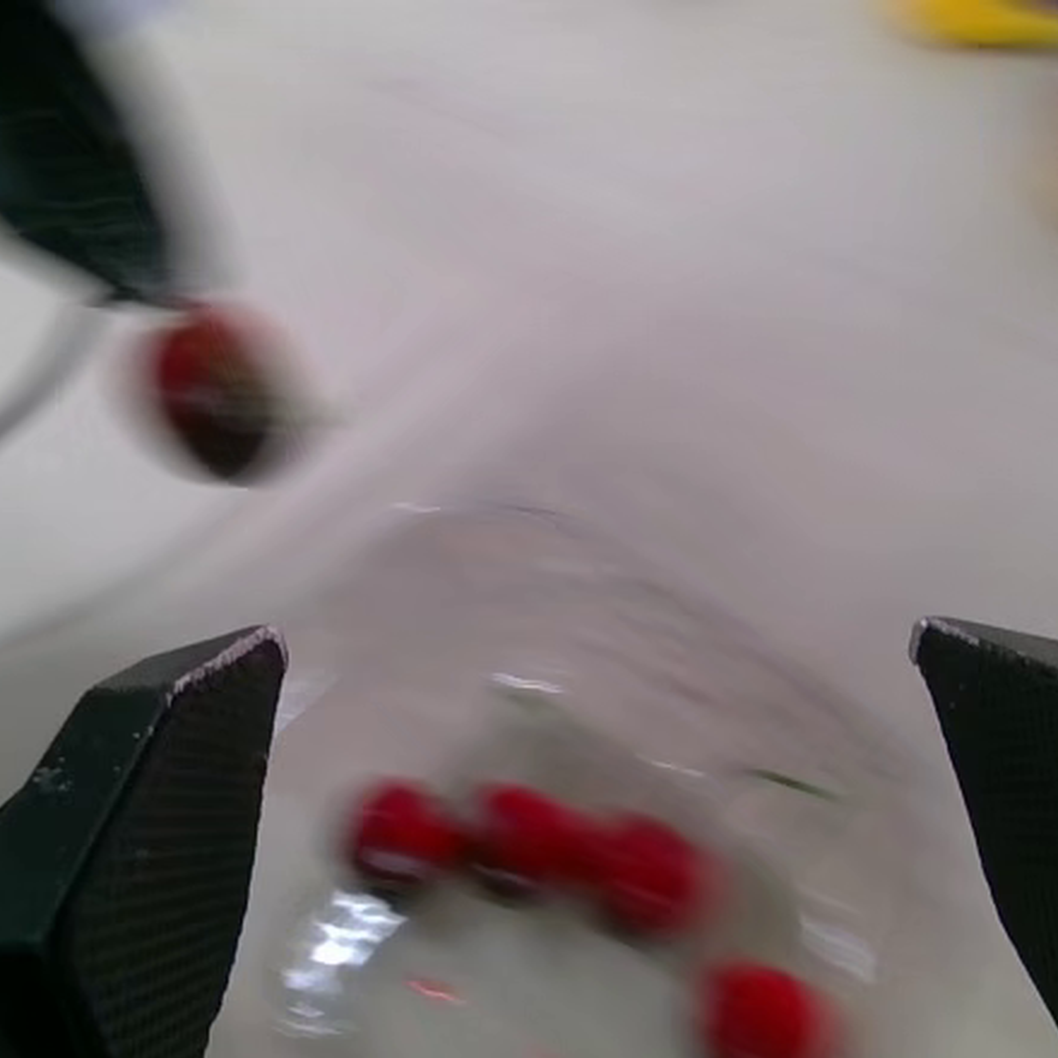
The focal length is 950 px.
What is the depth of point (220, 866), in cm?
7.9
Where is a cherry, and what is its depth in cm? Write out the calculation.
Location: (770, 1032)
Opposite edges: (700, 1026), (835, 1026)
Span in pixels = 835 − 700 = 135 px
Physical span ≈ 2.9 cm
Distance = focal length × physical span / span in pixels = 950 × 2.9 / 135 = 20.4 cm
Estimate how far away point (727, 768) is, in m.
0.249
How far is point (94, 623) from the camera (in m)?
0.349
